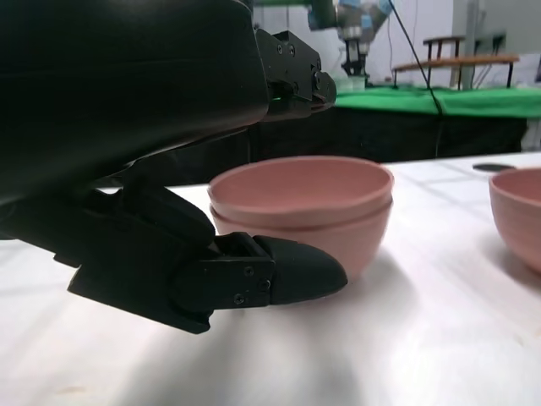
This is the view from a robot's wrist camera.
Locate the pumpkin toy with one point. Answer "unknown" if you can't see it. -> unknown
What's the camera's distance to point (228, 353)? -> 7.0 inches
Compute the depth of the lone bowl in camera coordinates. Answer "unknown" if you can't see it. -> 8.4 inches
